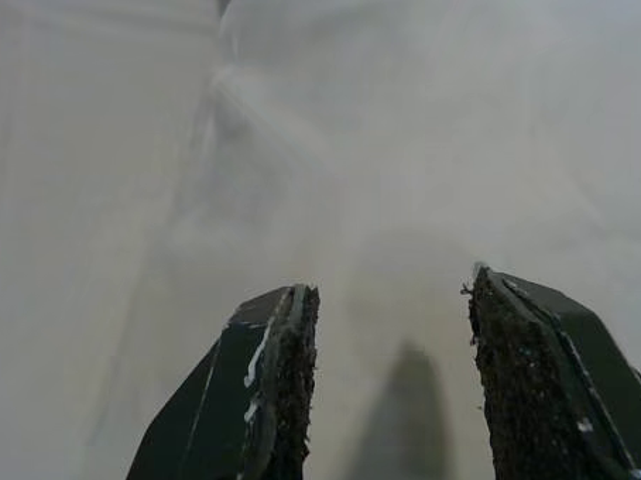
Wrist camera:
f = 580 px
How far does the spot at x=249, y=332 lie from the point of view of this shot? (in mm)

About 82 mm

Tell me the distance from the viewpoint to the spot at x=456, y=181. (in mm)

About 163 mm

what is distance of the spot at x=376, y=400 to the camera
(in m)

About 0.131 m

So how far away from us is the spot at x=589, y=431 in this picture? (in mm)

About 62 mm

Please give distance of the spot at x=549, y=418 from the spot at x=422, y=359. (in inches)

About 2.5 in

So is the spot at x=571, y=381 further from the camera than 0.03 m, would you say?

Yep

